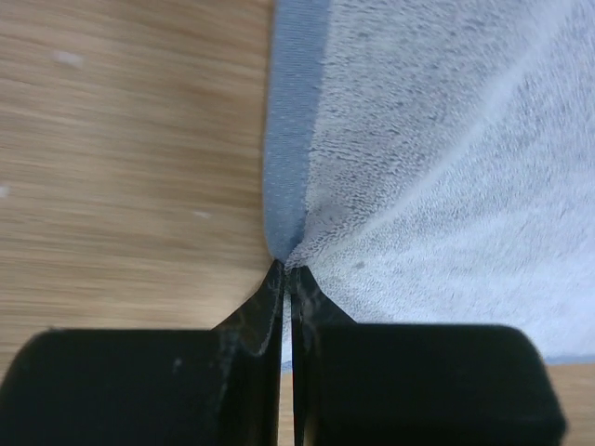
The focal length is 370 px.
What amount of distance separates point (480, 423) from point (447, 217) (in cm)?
12.8

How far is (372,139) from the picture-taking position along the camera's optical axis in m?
0.13

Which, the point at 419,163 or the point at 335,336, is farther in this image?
the point at 419,163

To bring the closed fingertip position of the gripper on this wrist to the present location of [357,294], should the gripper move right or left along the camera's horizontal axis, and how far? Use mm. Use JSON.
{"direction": "right", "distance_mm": 30}

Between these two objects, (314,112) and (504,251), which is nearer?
(314,112)

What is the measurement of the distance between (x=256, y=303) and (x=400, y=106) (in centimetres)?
7.9

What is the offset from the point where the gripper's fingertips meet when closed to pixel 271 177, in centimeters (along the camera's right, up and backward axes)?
(-0.6, 3.5, 2.1)

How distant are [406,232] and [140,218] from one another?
0.10m

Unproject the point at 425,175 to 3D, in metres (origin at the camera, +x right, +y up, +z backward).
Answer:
(0.047, 0.019, -0.136)

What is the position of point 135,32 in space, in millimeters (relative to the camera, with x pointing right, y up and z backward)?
(-45, 53, -99)

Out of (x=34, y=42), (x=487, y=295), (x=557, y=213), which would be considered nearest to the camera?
(x=34, y=42)

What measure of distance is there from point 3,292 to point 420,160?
0.17 m

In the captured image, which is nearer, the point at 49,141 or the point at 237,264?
the point at 49,141

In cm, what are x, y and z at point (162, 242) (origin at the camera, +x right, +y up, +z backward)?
(-5.1, -0.7, -13.7)

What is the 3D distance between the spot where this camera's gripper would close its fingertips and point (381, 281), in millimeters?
43

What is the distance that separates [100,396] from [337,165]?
0.11 metres

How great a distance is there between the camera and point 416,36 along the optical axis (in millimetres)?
110

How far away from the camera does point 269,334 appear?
76 mm

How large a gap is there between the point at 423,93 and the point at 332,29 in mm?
37

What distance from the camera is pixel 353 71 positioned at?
11.3cm

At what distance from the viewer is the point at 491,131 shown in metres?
0.13

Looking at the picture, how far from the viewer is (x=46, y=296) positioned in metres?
0.14

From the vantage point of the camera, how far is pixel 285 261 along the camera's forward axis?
0.487 ft

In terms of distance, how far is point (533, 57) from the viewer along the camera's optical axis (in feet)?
0.38

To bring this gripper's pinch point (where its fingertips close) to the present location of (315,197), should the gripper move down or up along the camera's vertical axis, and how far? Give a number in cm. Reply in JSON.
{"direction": "up", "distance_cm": 2.8}

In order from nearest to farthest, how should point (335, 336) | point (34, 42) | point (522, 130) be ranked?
point (335, 336) → point (34, 42) → point (522, 130)

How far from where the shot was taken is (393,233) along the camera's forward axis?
148mm
